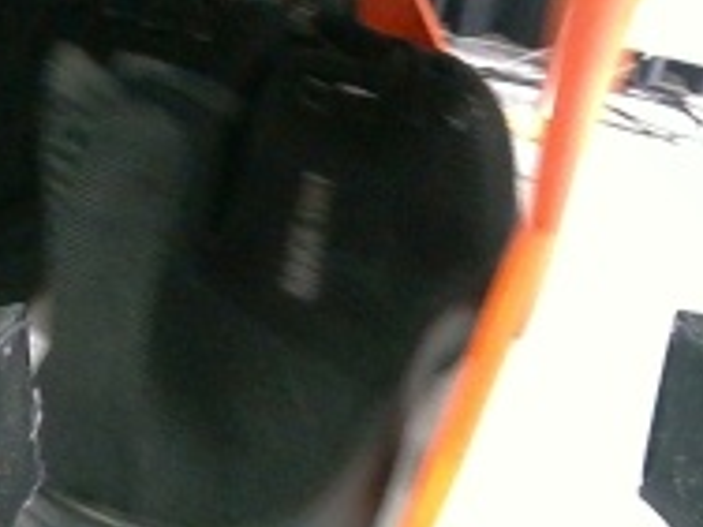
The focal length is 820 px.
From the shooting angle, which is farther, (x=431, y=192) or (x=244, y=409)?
(x=431, y=192)

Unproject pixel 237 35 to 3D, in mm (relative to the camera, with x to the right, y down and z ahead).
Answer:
(-42, -83, 301)

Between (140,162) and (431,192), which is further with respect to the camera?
(431,192)

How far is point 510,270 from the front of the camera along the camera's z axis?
194mm

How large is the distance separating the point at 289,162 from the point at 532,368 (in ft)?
0.425

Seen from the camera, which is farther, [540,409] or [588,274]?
[588,274]

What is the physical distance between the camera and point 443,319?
0.723ft

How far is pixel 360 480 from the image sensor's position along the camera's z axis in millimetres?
182

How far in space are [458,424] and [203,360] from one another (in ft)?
0.220

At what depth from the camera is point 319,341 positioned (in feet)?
0.616

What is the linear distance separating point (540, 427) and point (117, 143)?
0.181m

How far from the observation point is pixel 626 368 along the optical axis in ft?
0.968

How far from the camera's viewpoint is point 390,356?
0.658 feet

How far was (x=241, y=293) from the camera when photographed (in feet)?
0.587

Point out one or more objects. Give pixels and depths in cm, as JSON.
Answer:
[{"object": "orange leg", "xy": [487, 341], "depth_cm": 19.4}]

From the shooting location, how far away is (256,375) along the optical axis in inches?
6.69

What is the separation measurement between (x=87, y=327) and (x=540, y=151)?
0.093m

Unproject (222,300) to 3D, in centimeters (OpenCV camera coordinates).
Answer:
(-2.8, 0.8, 17.2)
